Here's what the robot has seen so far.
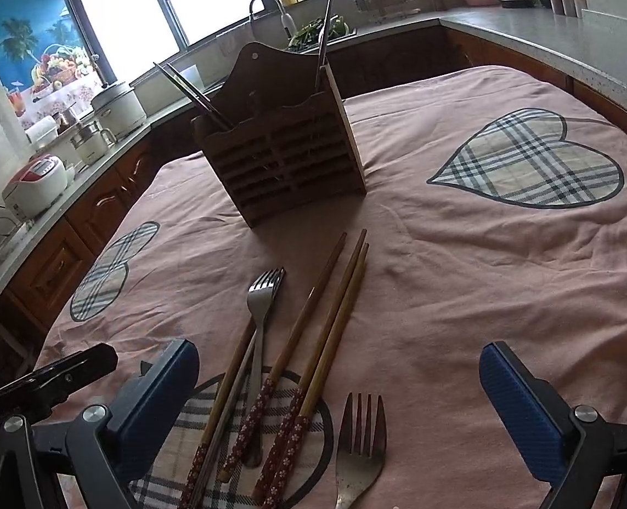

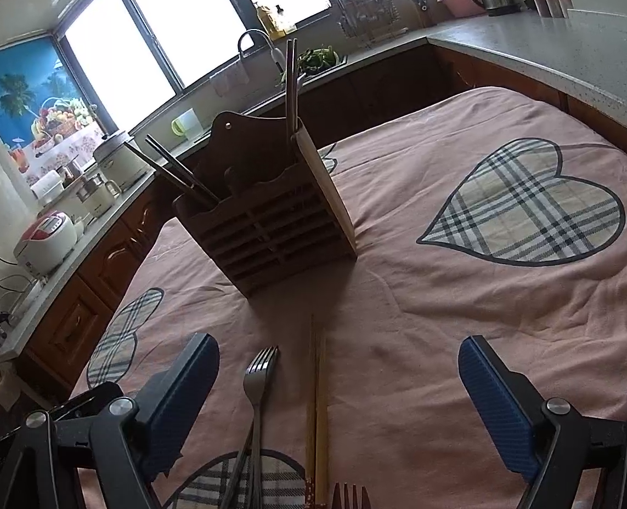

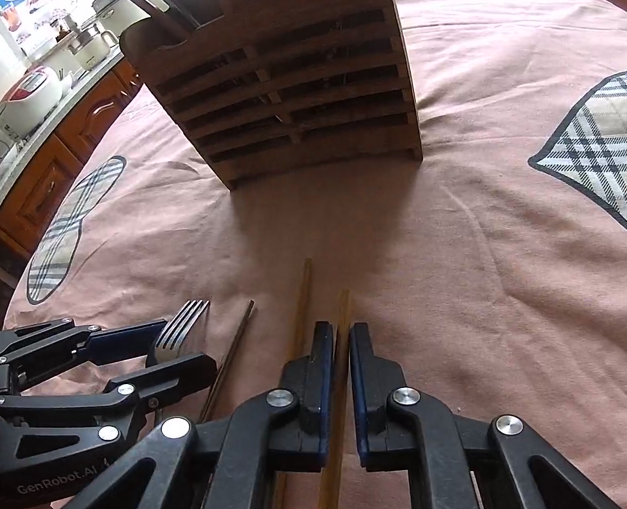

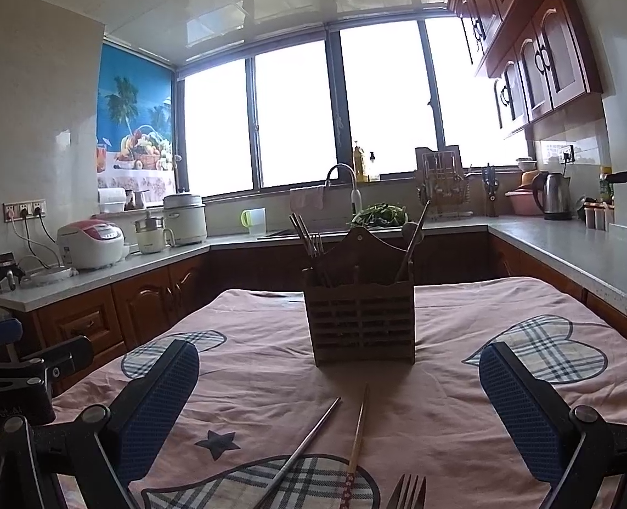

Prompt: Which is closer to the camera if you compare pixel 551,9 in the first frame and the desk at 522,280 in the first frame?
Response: The desk at 522,280 in the first frame.

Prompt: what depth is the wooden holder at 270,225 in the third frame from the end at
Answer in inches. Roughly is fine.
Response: Around 13 in.

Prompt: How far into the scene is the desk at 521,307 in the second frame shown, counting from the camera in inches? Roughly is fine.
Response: Around 8 in.

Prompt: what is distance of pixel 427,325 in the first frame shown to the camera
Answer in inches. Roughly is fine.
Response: Around 8 in.

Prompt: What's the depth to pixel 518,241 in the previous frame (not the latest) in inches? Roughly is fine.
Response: Around 5 in.

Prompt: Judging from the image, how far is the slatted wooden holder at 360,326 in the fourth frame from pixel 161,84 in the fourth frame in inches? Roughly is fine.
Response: Around 106 in.

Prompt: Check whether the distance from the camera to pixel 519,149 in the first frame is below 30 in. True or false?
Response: True.

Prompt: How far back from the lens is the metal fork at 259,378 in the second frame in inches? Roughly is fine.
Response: Around 11 in.

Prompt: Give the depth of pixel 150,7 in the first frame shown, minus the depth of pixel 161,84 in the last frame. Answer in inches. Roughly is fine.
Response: -25 in.

